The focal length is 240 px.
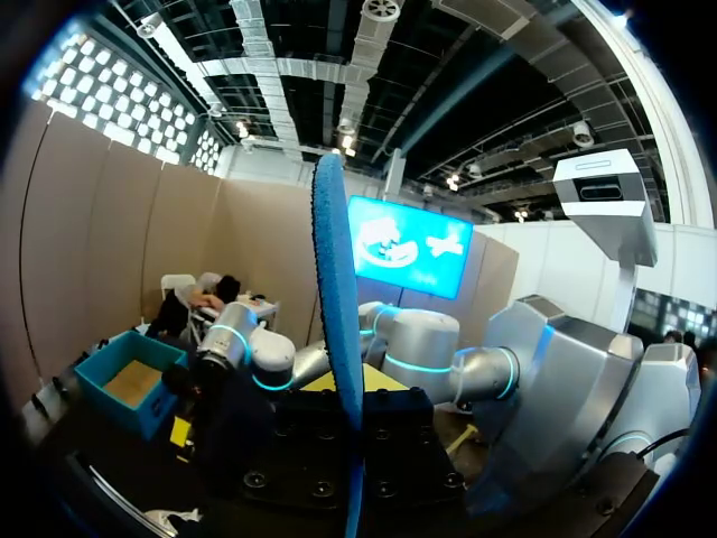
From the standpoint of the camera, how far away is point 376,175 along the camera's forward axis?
7.031 m

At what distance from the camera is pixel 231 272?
239.4 cm

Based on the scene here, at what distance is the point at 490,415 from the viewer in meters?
0.437

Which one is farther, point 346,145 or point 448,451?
point 346,145

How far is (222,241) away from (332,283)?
278.7 centimetres

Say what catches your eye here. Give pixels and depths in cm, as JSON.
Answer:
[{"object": "insole", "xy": [337, 335], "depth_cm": 7.0}]

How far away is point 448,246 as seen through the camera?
5.887 ft

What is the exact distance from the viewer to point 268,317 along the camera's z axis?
7.177 feet

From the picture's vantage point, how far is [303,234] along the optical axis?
2325 millimetres

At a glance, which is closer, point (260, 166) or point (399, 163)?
point (399, 163)

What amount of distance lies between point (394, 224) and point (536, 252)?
2121 mm

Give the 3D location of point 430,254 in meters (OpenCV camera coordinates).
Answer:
(0.592, -0.158, 1.829)

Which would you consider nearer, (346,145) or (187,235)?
(187,235)

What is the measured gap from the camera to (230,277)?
5.843ft

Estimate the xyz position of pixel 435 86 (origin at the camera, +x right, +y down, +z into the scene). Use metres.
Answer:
(1.515, -3.624, 3.318)

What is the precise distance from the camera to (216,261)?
239.2 cm

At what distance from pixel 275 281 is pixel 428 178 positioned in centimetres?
629.4

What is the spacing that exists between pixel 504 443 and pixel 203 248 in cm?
301.8
